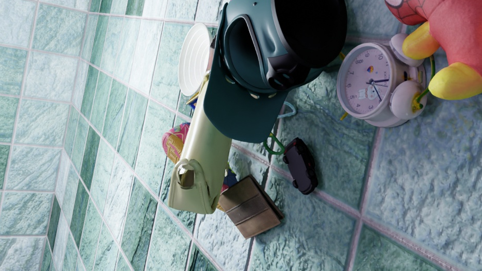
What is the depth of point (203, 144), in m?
0.79
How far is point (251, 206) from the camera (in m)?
0.84
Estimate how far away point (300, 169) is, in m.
0.75
